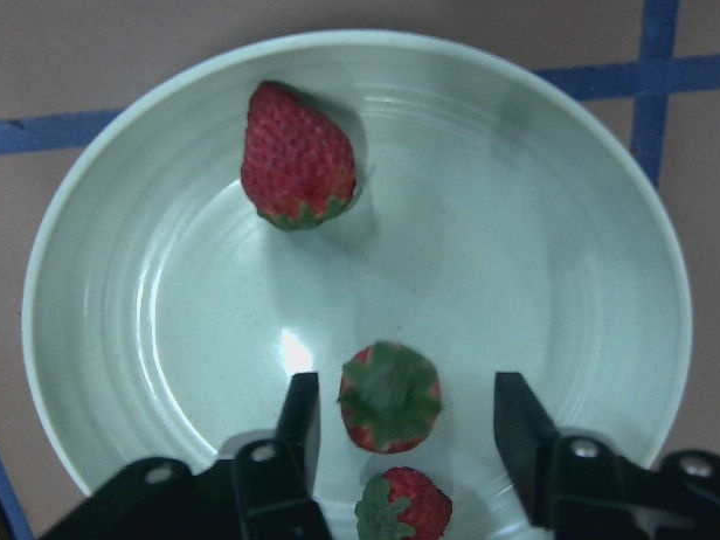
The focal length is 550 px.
1. What depth would a depth sensor at the camera report for the surface at (659, 236) in centimeters? A rough figure will do. Spell it out.
Fifteen centimetres
2. Is the surface at (548, 129) or the surface at (275, 281) the nearer one?
The surface at (548, 129)
3. Depth to the surface at (524, 518), please. Answer in centimeters. A rough figure will do. Spell it out.
Twenty centimetres
4. Find the depth of the surface at (89, 132). Answer in centimeters. A rough figure will do. Spell it out.
Sixteen centimetres
5. What's the camera's distance to the surface at (332, 214) in centimeters? A rough figure will do. Spell it out.
Fifteen centimetres
